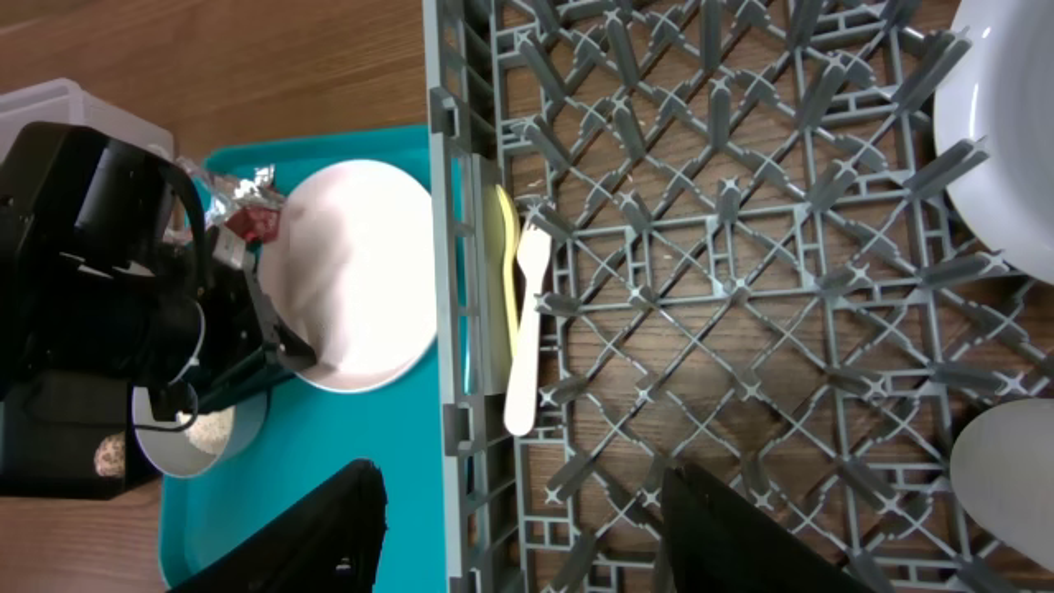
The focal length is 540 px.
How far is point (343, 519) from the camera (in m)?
0.075
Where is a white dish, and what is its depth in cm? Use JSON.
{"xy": [1005, 116], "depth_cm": 27.4}
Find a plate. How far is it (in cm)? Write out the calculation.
Pixel: (354, 272)
Edge pixels: (340, 162), (354, 391)
Span in pixels = sqrt((354 - 340)^2 + (391 - 162)^2) = 229 px
Real span ≈ 19.2 cm
Distance from the camera = focal length * real span / span in pixels = 540 * 19.2 / 229 = 45.3 cm
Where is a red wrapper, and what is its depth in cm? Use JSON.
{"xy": [247, 214], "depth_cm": 44.2}
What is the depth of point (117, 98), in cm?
57.6
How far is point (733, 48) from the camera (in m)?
0.355
